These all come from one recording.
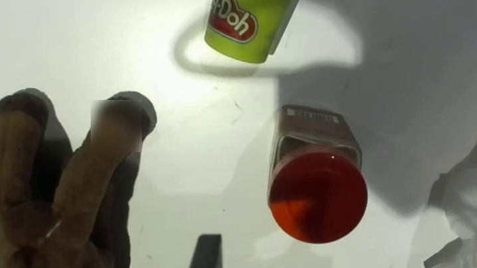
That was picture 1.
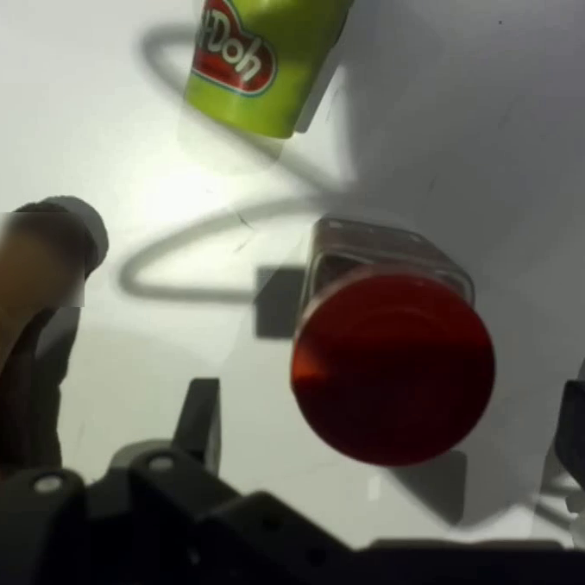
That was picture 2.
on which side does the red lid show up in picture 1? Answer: right
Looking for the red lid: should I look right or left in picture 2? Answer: right
